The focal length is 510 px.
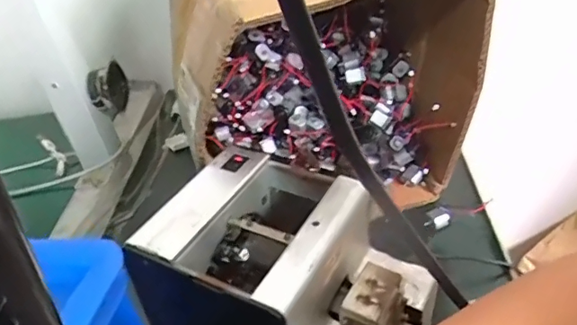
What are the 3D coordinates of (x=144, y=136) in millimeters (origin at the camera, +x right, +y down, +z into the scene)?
(-194, -36, 685)

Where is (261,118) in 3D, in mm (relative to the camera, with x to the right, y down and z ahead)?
(-31, -51, 592)

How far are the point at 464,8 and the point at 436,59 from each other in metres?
0.106

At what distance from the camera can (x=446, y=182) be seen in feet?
1.808

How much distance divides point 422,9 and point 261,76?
18.5 cm

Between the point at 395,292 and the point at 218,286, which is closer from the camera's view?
the point at 218,286

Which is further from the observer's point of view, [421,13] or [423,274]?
[421,13]

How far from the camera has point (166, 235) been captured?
0.334 metres

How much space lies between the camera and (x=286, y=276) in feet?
0.966

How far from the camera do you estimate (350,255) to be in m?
0.369

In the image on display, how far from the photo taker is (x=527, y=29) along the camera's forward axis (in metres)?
0.618

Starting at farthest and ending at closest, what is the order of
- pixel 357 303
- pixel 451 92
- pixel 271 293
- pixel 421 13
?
1. pixel 451 92
2. pixel 421 13
3. pixel 357 303
4. pixel 271 293

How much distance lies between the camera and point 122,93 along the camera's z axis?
2.000 ft

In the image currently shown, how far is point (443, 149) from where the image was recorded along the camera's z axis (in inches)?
21.94

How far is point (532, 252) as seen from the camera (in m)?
0.965

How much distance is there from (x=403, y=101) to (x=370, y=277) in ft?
0.960

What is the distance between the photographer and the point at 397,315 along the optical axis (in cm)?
34.8

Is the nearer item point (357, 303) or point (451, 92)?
point (357, 303)

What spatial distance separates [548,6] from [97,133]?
51.3 centimetres

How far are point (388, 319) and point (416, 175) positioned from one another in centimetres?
24.3

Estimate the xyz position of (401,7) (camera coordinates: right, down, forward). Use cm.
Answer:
(12.1, -16.7, 54.7)

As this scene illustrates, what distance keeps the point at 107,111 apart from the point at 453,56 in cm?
39.6

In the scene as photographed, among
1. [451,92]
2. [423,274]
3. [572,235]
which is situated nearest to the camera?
[423,274]
